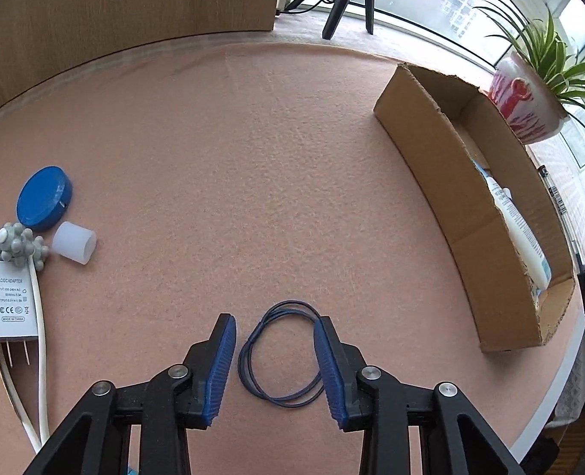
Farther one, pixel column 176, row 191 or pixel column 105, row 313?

Pixel column 176, row 191

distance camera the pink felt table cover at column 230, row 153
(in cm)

17.8 cm

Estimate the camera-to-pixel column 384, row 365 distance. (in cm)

14.7 cm

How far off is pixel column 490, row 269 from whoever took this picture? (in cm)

15.5 cm

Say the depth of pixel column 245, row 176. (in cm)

17.4 cm

